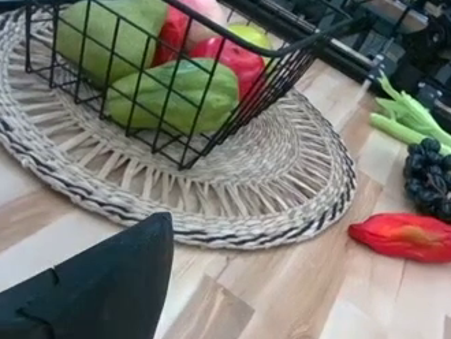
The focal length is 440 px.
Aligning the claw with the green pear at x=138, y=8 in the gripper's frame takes one hundred twenty-four millimetres left and forty-four millimetres up.
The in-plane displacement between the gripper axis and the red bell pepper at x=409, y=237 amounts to one hundred five millimetres right and one hundred forty-two millimetres down.
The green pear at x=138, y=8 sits three hundred sixty-five millimetres from the camera.
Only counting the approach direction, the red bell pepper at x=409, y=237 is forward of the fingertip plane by two hundred thirty-eight millimetres.
